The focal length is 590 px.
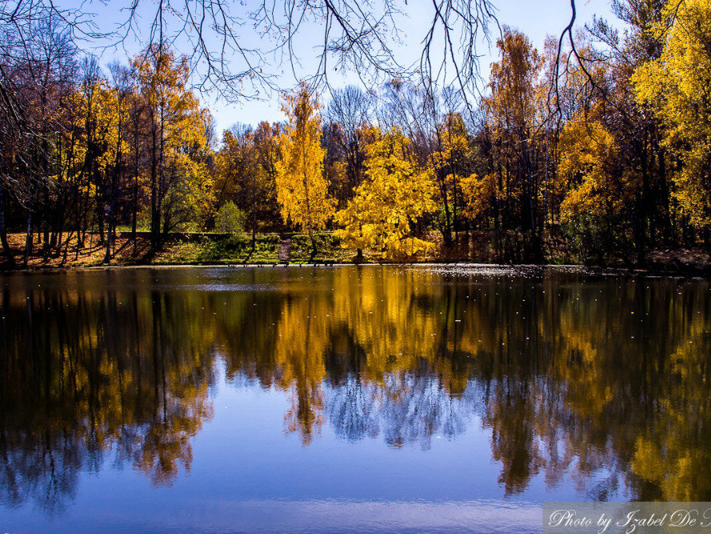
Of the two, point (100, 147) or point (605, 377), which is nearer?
point (605, 377)

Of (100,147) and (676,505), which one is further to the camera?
(100,147)

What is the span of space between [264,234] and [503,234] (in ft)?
52.7

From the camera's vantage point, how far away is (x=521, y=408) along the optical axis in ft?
21.3

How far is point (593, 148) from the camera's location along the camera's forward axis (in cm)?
2725

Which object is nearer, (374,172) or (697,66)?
(697,66)

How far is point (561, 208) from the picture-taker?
32.0m

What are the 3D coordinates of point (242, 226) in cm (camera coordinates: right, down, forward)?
(-774, -280, 4065)

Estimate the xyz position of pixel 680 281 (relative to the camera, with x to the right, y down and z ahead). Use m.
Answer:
(11.60, 0.51, 21.43)

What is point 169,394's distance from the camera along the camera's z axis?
7.21 metres

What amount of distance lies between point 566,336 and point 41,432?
28.1ft

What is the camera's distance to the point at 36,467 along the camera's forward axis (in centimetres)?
499

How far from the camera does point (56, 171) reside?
6921 mm

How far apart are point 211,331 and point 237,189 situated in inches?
1689

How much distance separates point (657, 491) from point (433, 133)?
336 centimetres

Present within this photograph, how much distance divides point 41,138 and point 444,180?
35340 mm

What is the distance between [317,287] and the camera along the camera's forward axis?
20.3 metres

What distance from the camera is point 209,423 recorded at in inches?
244

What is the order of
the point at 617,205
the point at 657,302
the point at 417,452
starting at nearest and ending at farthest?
the point at 417,452
the point at 657,302
the point at 617,205

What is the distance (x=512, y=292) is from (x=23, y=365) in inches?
536

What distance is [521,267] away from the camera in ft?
101

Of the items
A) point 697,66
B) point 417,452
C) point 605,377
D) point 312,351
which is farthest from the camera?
point 697,66

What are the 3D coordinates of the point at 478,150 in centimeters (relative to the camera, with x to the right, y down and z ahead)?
(927, -873, 4490)
